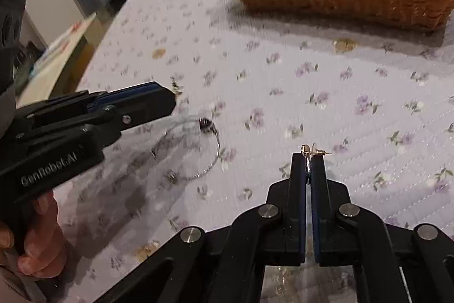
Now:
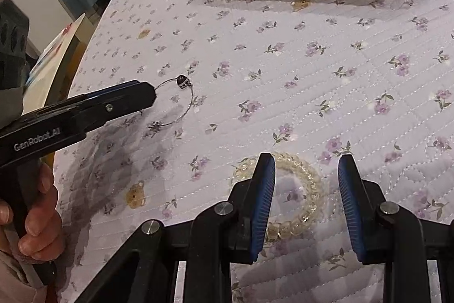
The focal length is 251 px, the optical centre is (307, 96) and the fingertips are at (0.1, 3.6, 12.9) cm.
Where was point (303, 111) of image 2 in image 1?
[354, 183]
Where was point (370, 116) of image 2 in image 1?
[429, 194]
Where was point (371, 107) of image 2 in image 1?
[430, 183]
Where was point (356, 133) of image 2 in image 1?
[414, 213]
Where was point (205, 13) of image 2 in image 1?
[232, 40]
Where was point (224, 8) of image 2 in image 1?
[254, 38]
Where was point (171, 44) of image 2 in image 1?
[190, 73]
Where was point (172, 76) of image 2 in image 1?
[193, 115]
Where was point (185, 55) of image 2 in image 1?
[207, 91]
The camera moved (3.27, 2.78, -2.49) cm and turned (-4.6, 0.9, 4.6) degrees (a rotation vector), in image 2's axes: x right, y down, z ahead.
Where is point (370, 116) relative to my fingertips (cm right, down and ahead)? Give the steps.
In image 1: (429, 194)
Lens distortion: too large to triangulate
Estimated depth ≈ 15.2 cm
Right of the camera = (x − centre x) × depth ÷ focal length = (370 − 307) × 15.2 ÷ 251 = 3.8 cm
Down from the camera = (y − centre y) × depth ÷ focal length = (116 − 96) × 15.2 ÷ 251 = 1.2 cm
From the fingertips = (right, down, depth) − fingertips = (3.8, 1.2, 15.2) − (0.1, 3.6, 12.9) = (3.7, -2.4, 2.3) cm
Is that point where the fingertips would close? no
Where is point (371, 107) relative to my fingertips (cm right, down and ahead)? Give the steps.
In image 1: (430, 183)
Lens distortion: too large to triangulate
Estimated depth ≈ 15.7 cm
Right of the camera = (x − centre x) × depth ÷ focal length = (371 − 307) × 15.7 ÷ 251 = 4.0 cm
Down from the camera = (y − centre y) × depth ÷ focal length = (107 − 96) × 15.7 ÷ 251 = 0.7 cm
From the fingertips = (right, down, depth) − fingertips = (4.0, 0.7, 15.7) − (0.1, 3.6, 12.9) = (3.9, -2.9, 2.8) cm
Is that point where the fingertips would close? no
